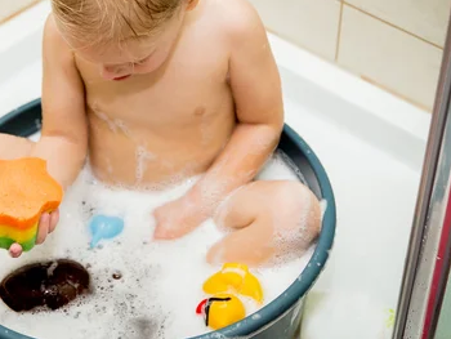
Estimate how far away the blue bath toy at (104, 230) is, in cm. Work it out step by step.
Endpoints: (88, 229), (123, 229)
Physical span: about 4.5 cm
Apparent span = 123 - 88 = 35 px
Focal length: about 930 px
Depth = focal length * physical span / apparent span = 930 * 4.5 / 35 = 119.6 cm
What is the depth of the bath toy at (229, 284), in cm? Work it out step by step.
Endpoints: (202, 284), (263, 294)
Physical span: about 7.1 cm
Apparent span = sqrt((263 - 202)^2 + (294 - 284)^2) = 62 px
Depth = focal length * physical span / apparent span = 930 * 7.1 / 62 = 106.5 cm
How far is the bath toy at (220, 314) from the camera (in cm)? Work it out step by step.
Endpoints: (195, 311), (245, 311)
Physical span: about 5.6 cm
Apparent span = 245 - 195 = 50 px
Depth = focal length * physical span / apparent span = 930 * 5.6 / 50 = 104.2 cm
